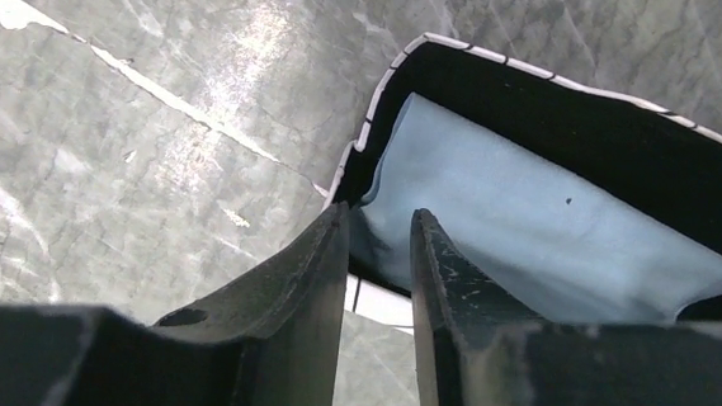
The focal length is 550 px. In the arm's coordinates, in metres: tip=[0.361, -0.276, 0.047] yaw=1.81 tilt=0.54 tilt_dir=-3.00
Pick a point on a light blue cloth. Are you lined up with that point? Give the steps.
Light blue cloth: at (591, 263)
Going straight down, the gripper lands at: (378, 184)
Offset right in the picture ≈ 0.073 m
Offset up in the picture ≈ -0.032 m
Picture right, in the arm's axes = (cos(yaw), sin(yaw)) = (cos(1.81), sin(1.81)) = (-0.237, 0.972)
Picture up, in the arm's axes = (-sin(yaw), cos(yaw)) = (-0.972, -0.237)
Move = offset right × picture right + offset up × picture up = 0.073 × (-0.237, 0.972) + (-0.032) × (-0.972, -0.237) = (0.014, 0.079) m
Goal = tip + move = (0.361, -0.276) + (0.014, 0.079) = (0.375, -0.197) m
Distance to move = √(0.014² + 0.079²) = 0.080 m
Lined up (within 0.02 m)? 0.080 ≥ 0.02, so no
